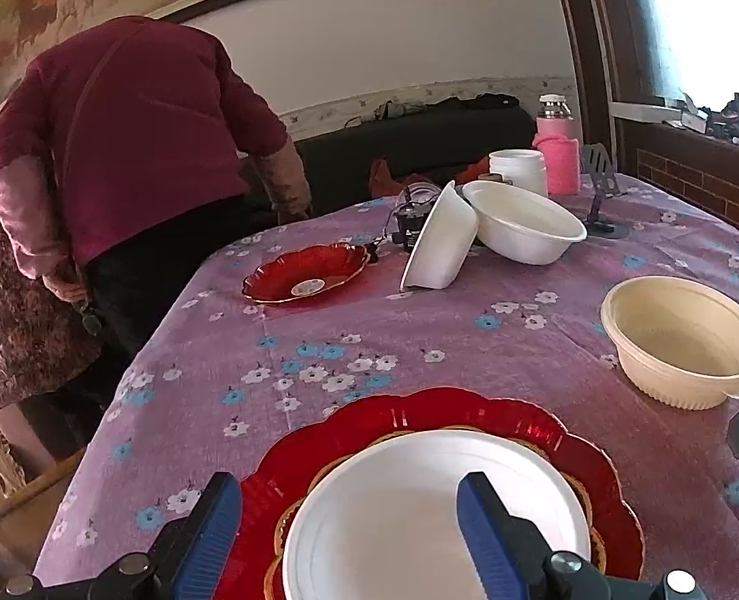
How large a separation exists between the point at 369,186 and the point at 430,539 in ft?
4.429

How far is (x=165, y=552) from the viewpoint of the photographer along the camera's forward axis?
0.070 metres

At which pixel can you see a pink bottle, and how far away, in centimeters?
(559,155), 65.9 centimeters

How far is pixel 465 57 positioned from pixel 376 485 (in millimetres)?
1937

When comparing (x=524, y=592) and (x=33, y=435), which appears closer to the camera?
(x=524, y=592)

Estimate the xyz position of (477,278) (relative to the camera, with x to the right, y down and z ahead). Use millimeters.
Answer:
(120, -26, 459)

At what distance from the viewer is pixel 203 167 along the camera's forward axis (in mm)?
740

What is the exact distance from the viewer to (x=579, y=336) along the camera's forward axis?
337 millimetres

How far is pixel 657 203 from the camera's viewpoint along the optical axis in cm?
59.0

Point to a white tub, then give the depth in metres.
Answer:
(518, 165), 0.545 metres

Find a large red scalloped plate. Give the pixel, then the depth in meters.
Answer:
[419,417], 0.241 meters

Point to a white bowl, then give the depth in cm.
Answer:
(392,591), 15.6 cm

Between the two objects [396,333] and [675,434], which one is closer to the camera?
[675,434]

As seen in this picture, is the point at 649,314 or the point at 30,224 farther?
the point at 30,224

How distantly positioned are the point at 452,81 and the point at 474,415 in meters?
1.831

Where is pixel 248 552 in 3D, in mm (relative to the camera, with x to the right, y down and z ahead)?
(-60, 124, 174)

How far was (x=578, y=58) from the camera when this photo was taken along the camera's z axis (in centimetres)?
145.5

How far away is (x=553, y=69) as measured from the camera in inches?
66.32

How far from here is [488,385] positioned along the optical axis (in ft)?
1.009

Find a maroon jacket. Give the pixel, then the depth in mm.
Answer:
(133, 148), 626 mm

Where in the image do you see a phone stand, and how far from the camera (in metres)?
(594, 220), 0.558 metres

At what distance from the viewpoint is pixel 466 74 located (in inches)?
66.07

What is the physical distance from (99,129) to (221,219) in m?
0.314
